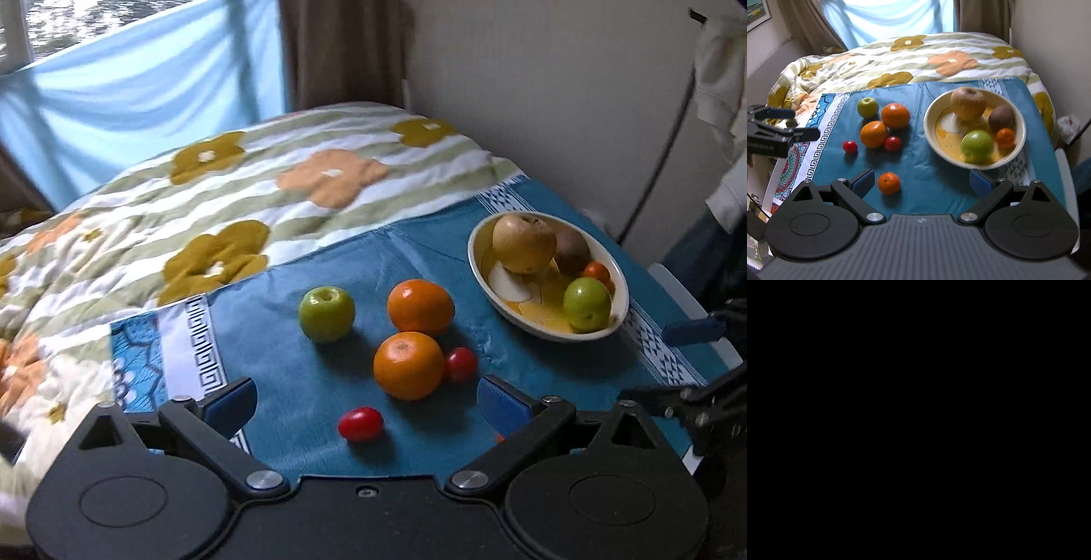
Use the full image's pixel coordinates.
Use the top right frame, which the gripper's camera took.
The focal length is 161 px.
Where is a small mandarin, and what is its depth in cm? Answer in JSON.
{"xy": [888, 183], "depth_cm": 24.3}
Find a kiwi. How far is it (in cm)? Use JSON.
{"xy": [1001, 117], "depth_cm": 27.7}
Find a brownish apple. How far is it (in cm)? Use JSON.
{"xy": [968, 103], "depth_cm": 27.9}
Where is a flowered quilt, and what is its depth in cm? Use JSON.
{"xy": [940, 57], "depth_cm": 87.3}
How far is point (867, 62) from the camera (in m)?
1.006
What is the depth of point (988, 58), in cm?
82.4
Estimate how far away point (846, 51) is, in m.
1.478
